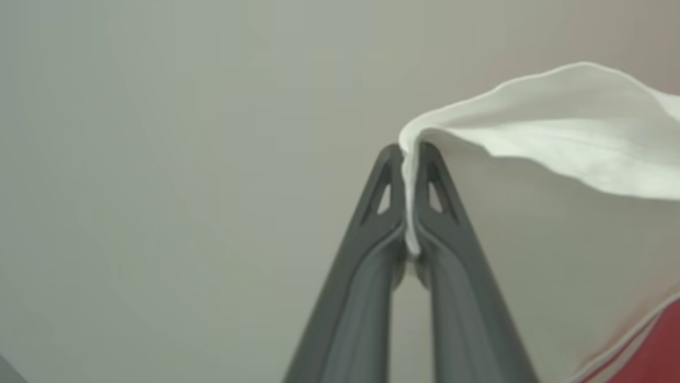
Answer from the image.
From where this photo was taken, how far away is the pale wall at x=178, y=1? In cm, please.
30.4
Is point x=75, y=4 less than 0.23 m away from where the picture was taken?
No
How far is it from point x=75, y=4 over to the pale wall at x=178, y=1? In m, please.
0.072
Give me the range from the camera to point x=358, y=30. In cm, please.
30.8
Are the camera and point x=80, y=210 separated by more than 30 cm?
Yes
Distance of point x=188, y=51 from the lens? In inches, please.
12.5
